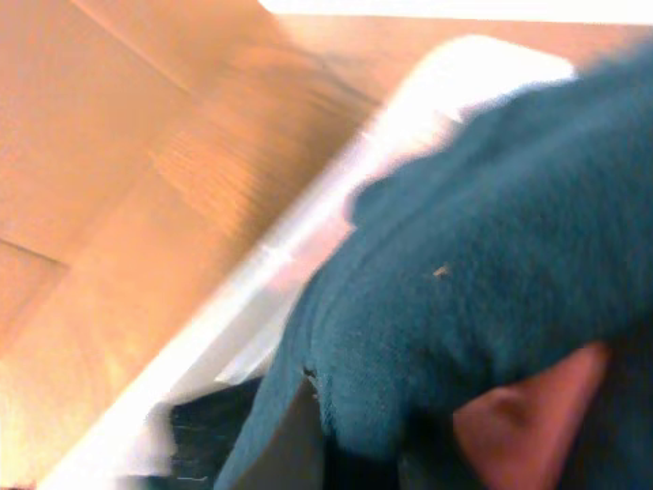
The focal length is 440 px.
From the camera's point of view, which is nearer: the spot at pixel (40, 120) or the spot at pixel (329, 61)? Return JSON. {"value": "spot at pixel (329, 61)"}
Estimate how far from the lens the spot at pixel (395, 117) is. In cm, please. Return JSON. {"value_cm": 23.1}
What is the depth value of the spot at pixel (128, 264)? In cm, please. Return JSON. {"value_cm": 67.8}
